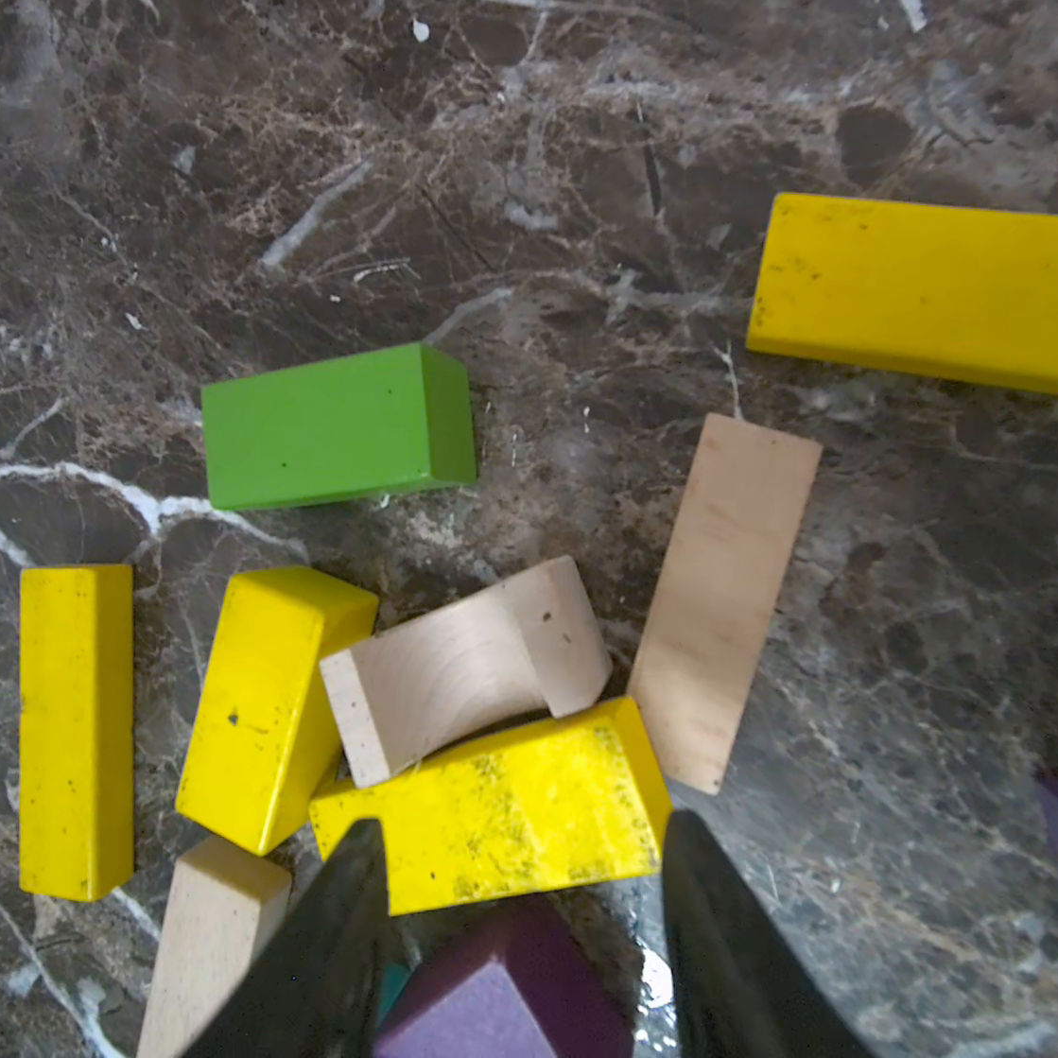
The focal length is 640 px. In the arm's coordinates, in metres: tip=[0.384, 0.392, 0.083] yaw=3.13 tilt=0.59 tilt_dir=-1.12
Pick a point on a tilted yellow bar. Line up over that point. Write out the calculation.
Tilted yellow bar: at (494, 809)
Where the gripper would land: (582, 756)
Offset right in the image ≈ -0.022 m
Offset up in the image ≈ -0.015 m
Image right, in the arm's axes = (cos(yaw), sin(yaw)) = (cos(3.13), sin(3.13)) = (-1.000, 0.012)
Image up, in the arm's axes = (-sin(yaw), cos(yaw)) = (-0.012, -1.000)
Move = offset right * image right + offset up * image up = -0.022 * (-1.000, 0.012) + (-0.015) * (-0.012, -1.000) = (0.022, 0.015) m
Goal = tip + move = (0.384, 0.392) + (0.022, 0.015) = (0.406, 0.407) m
Distance to move = sqrt(0.022^2 + 0.015^2) = 0.027 m
Lined up before moving (within 0.02 m)? 0.027 >= 0.02, so no
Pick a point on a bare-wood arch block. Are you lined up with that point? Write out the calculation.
Bare-wood arch block: at (466, 669)
Where the gripper would land: (582, 756)
Offset right in the image ≈ -0.032 m
Offset up in the image ≈ 0.012 m
Image right, in the arm's axes = (cos(yaw), sin(yaw)) = (cos(3.13), sin(3.13)) = (-1.000, 0.012)
Image up, in the arm's axes = (-sin(yaw), cos(yaw)) = (-0.012, -1.000)
Move = offset right * image right + offset up * image up = -0.032 * (-1.000, 0.012) + 0.012 * (-0.012, -1.000) = (0.032, -0.012) m
Goal = tip + move = (0.384, 0.392) + (0.032, -0.012) = (0.416, 0.380) m
Distance to move = sqrt(0.032^2 + (-0.012)^2) = 0.034 m
Lined up (within 0.02 m)? 0.034 >= 0.02, so no
